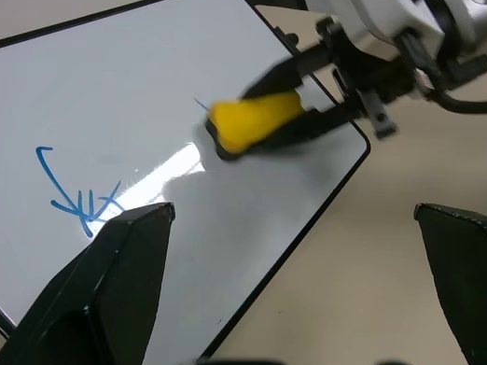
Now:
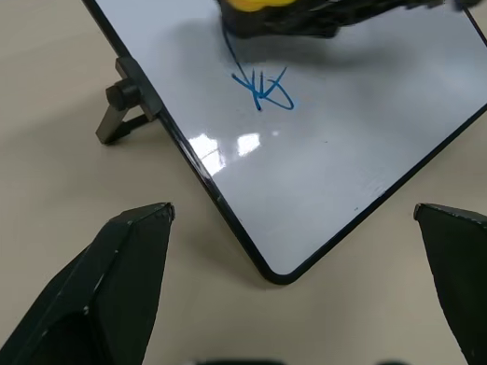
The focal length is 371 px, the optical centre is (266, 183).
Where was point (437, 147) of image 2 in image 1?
[309, 226]
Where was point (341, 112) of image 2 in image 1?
[197, 213]
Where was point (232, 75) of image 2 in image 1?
[53, 202]
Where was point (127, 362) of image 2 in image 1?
on the gripper
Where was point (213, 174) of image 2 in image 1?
hidden
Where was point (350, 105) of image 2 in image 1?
[206, 202]
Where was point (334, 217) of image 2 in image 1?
[197, 339]
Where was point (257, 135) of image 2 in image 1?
hidden
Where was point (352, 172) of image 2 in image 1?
[214, 279]
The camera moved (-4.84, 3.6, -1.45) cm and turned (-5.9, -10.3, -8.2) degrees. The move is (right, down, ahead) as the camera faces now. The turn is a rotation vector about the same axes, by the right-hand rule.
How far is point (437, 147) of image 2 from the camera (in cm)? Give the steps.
Same point in image 1: (309, 226)
Lens distortion: small
Corrected for the turn = (309, 226) rotated by (5.9, 10.3, 8.2) degrees = (374, 199)
Disparity in x = 374 - 437 = -63 px
Pixels from centre = 374 - 266 = 108 px
Depth = (focal length * move right - pixels from centre * move ahead) / disparity = (371 * (-4.84) - 108 * (-1.45)) / (-63) = (-1795.64 - (-156.6)) / (-63) = -1639.04 / (-63) = 26.0 cm
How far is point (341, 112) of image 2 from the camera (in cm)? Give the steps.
Same point in image 1: (197, 213)
Lens distortion: small
Corrected for the turn = (197, 213) rotated by (5.9, 10.3, 8.2) degrees = (264, 169)
Disparity in x = 264 - 341 = -77 px
Pixels from centre = 264 - 266 = -2 px
Depth = (focal length * move right - pixels from centre * move ahead) / disparity = (371 * (-4.84) - (-2) * (-1.45)) / (-77) = (-1795.64 - 2.9) / (-77) = -1798.54 / (-77) = 23.4 cm
